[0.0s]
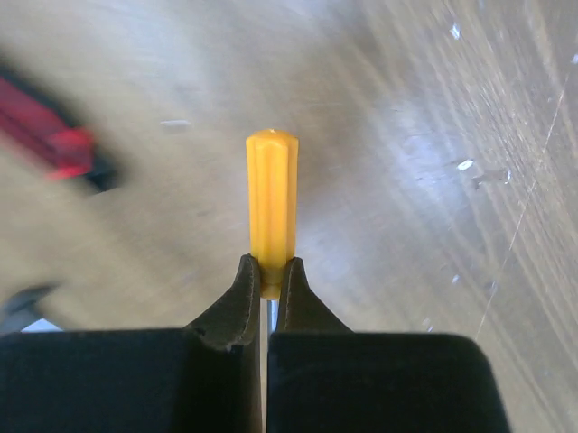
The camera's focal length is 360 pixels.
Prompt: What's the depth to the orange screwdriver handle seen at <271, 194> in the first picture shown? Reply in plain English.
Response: It's roughly 121 mm from the lens.

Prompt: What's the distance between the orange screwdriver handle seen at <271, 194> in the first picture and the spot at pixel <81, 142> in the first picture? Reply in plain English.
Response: About 111 mm.

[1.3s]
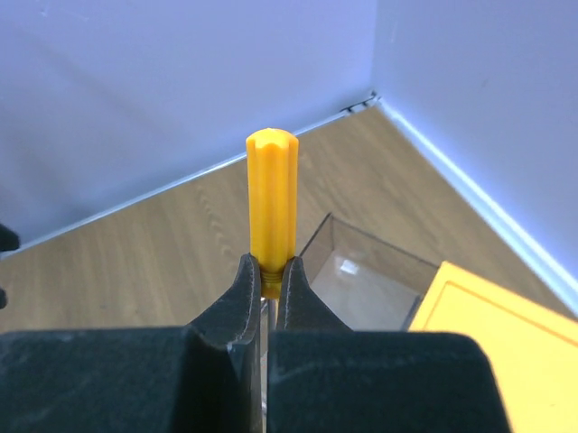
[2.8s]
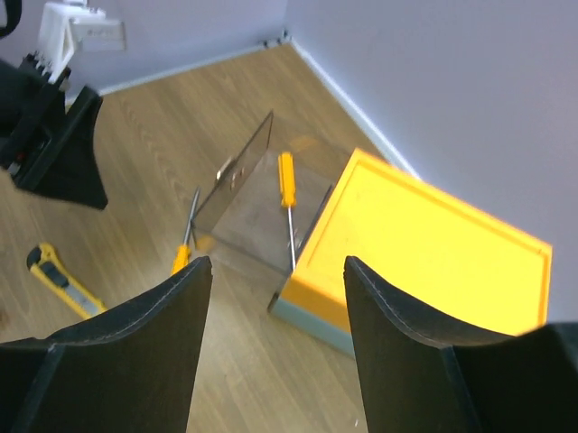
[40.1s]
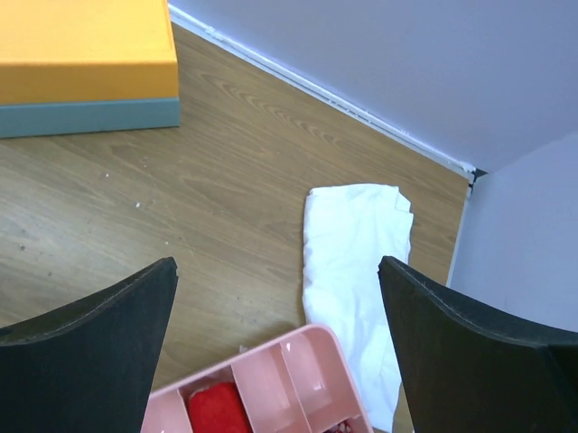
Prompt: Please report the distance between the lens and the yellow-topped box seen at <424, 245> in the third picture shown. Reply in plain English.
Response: Looks like 343 mm.

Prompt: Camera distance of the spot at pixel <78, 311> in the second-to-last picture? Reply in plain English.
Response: That's 386 mm.

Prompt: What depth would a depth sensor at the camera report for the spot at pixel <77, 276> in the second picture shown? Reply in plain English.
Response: Maybe 474 mm.

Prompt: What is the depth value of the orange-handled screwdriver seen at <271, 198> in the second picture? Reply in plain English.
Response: About 121 mm from the camera.

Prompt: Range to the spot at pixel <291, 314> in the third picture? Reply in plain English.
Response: Close to 395 mm.

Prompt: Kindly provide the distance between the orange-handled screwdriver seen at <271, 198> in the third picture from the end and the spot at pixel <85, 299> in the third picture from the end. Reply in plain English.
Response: Around 435 mm.

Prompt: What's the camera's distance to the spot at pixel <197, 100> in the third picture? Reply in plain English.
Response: 563 mm.

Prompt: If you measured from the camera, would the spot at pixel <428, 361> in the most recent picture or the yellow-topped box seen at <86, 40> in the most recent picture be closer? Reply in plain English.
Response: The nearer one is the spot at pixel <428, 361> in the most recent picture.

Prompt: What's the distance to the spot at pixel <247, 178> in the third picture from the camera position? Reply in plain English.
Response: Around 424 mm.

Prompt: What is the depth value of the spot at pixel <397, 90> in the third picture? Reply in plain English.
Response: Approximately 543 mm.

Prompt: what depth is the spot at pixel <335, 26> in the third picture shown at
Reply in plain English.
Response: Maybe 592 mm.

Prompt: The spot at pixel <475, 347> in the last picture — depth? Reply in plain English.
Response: Close to 72 mm.

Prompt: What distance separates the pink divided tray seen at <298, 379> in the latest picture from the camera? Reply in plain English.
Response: 467 mm, roughly.

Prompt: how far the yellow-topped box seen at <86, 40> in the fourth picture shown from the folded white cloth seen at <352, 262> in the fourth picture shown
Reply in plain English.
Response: About 415 mm apart.

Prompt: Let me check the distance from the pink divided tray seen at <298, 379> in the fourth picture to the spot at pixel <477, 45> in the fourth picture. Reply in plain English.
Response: ~499 mm

